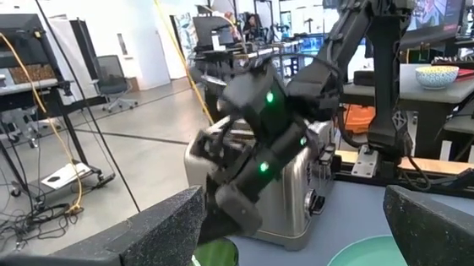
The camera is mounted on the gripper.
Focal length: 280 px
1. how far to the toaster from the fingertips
Looks like 0.358m.
